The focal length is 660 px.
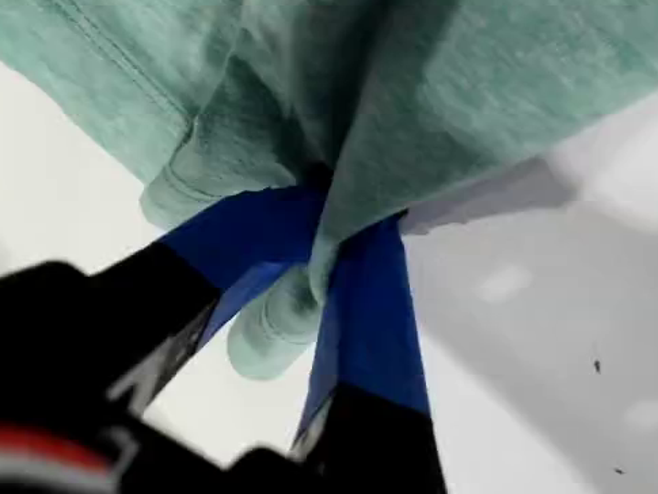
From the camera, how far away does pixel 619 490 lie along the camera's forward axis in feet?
0.461

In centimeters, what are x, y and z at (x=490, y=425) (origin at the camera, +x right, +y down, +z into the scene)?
(3.6, 4.0, 14.8)

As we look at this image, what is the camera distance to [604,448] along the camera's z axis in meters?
0.137

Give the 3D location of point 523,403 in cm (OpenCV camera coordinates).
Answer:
(4.1, 3.3, 14.0)

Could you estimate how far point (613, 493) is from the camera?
14.2 centimetres

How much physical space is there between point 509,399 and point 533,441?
1.2 cm

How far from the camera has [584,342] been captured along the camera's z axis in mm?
126

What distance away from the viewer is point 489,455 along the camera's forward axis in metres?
0.152

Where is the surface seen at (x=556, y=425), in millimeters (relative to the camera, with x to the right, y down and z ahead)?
(48, 37, 139)

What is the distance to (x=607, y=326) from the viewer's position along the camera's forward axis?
12.2 cm

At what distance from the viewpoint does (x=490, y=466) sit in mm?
154

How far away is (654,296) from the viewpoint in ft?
0.376

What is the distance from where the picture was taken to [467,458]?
15.6 cm
